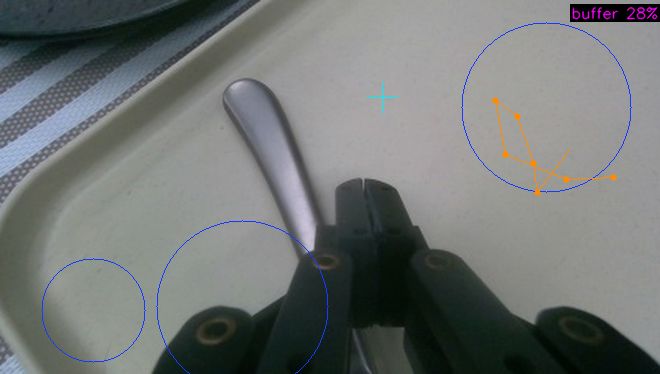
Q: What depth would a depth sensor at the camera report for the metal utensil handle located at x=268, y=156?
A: 0.118 meters
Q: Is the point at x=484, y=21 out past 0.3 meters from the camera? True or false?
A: False
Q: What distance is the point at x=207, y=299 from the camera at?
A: 0.107 meters
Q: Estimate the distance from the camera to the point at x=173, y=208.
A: 0.117 meters
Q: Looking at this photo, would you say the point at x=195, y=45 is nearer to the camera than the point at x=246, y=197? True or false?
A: False
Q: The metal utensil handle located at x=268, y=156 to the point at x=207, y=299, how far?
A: 0.051 meters
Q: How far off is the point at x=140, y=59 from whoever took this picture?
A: 0.140 meters
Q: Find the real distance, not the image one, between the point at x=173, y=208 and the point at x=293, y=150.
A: 0.046 meters
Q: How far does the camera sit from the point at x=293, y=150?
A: 0.120 meters
